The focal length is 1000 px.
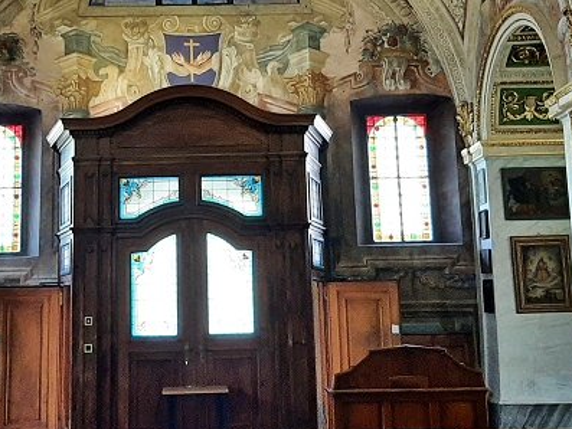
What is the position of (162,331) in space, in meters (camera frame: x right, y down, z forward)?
(-1.55, 1.47, 12.56)

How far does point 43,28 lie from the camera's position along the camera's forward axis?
1490 centimetres

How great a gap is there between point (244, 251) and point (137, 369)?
1.99m

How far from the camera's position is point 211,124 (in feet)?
42.6

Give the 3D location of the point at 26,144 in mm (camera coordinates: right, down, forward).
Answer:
(-3935, -1055, 14924)

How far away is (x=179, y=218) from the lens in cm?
1273

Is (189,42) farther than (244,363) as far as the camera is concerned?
Yes

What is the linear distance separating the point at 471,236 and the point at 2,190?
22.9ft

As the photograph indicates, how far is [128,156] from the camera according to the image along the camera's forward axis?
1277 centimetres

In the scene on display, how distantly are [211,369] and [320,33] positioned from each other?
220 inches

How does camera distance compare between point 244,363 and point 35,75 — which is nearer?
point 244,363

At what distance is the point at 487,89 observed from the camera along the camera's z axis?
1392 cm

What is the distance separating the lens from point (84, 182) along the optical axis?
1267cm

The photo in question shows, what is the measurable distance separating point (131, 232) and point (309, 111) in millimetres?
3792

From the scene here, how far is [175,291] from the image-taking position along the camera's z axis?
41.4ft

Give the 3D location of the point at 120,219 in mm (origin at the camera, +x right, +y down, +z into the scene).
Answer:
(-2111, 66, 12666)

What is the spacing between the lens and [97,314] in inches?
485

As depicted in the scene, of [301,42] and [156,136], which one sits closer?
[156,136]

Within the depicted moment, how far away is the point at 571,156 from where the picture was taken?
10.8 metres

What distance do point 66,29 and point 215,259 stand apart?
185 inches

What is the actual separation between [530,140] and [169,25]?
5.57 m
